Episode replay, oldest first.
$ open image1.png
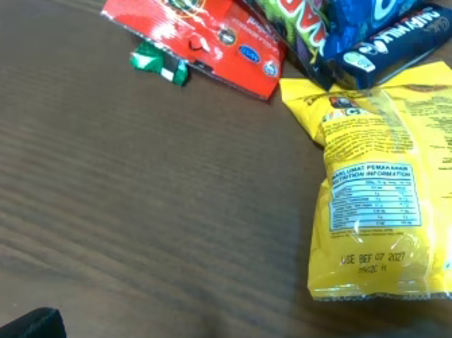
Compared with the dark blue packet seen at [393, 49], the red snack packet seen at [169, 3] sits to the left in the photo.
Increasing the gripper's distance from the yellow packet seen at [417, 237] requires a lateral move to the left.
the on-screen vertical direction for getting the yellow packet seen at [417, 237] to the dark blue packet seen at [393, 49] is up
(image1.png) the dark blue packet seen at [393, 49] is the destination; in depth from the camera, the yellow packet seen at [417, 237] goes farther
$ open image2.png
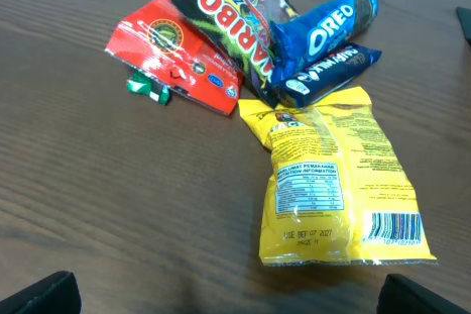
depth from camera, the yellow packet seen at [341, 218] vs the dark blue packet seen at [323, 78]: closer
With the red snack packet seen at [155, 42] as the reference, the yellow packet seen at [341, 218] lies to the right in the picture.
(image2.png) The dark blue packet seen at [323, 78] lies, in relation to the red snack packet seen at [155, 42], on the right side of it in the image.
